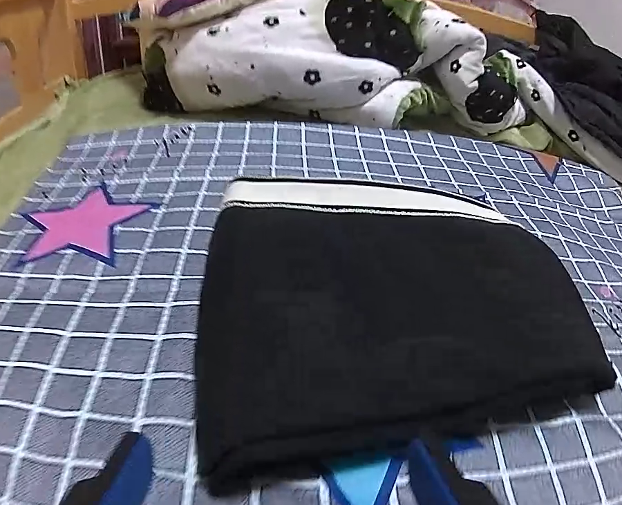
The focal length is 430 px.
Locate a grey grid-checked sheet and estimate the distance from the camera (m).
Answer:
(10,373), 0.268 m

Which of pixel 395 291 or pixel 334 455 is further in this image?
pixel 395 291

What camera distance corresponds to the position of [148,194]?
1.647 feet

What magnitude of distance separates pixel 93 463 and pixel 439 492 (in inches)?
9.14

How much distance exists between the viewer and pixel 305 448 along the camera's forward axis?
21.6 cm

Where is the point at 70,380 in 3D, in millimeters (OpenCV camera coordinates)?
(-182, 91, 273)

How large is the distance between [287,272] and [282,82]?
1.441 feet

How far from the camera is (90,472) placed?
21.4 centimetres

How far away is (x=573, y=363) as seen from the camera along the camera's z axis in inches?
10.29

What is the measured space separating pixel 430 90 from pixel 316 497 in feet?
2.308

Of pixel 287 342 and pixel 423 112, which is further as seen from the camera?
pixel 423 112

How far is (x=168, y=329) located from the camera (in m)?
0.326

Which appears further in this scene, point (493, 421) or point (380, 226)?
point (380, 226)

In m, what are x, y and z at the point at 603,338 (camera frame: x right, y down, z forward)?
(0.311, 0.074, 0.366)

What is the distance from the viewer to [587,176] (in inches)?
27.20

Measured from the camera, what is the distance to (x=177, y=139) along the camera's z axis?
61.9cm

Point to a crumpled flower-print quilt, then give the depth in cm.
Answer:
(322, 63), 63.7 cm

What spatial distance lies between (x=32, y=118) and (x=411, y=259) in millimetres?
846

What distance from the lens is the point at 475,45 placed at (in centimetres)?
64.1
